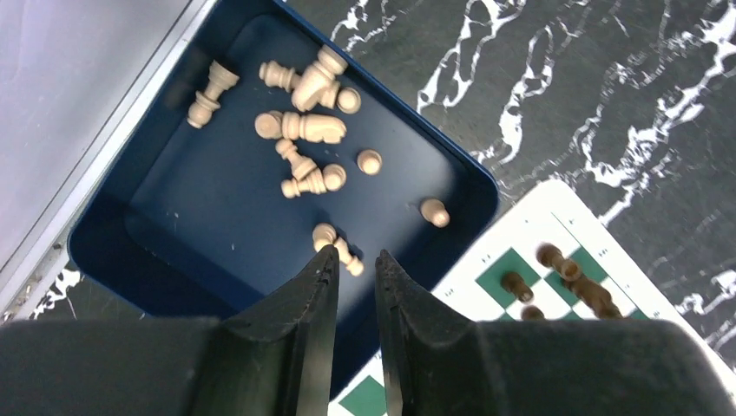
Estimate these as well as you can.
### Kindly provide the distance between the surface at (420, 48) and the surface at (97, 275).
It comes to 23.6 centimetres.

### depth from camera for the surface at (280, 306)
The surface at (280, 306) sits about 8.6 centimetres away.

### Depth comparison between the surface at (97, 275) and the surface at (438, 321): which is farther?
My answer is the surface at (97, 275).

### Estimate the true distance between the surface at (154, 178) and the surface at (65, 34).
Around 9.2 centimetres, point to point.

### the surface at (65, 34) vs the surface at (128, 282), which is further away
That's the surface at (128, 282).

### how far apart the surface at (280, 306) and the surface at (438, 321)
Around 3.6 centimetres.

